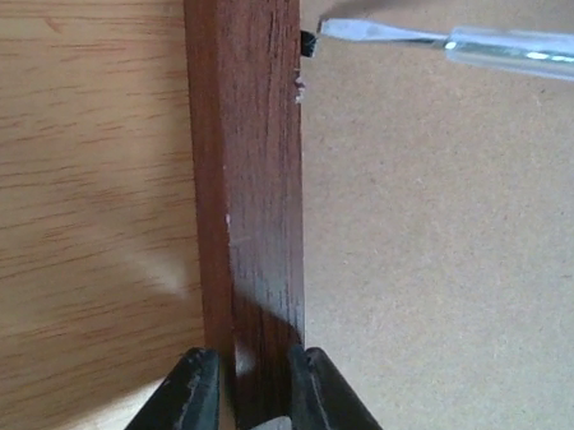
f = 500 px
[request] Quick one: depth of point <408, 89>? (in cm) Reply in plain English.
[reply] 10.9 cm from the camera.
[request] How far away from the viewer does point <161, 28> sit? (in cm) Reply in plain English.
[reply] Somewhere near 8.2 cm.
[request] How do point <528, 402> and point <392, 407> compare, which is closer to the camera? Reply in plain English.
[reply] Point <392, 407>.
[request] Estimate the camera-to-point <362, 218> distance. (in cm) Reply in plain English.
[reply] The camera is 11.0 cm from point <362, 218>.
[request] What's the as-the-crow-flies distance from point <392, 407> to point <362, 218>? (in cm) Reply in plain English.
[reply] Somewhere around 5.1 cm.
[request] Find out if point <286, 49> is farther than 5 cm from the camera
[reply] Yes.
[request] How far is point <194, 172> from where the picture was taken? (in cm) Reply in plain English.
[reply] About 9.0 cm from the camera.
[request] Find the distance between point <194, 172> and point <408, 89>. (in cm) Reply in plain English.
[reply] It comes to 5.1 cm.
